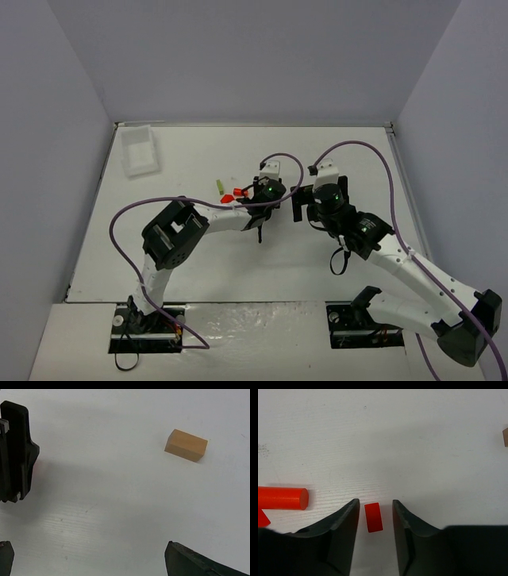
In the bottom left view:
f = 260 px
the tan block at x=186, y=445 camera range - 351 millimeters
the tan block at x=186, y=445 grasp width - 32 millimeters
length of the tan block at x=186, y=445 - 53 millimeters
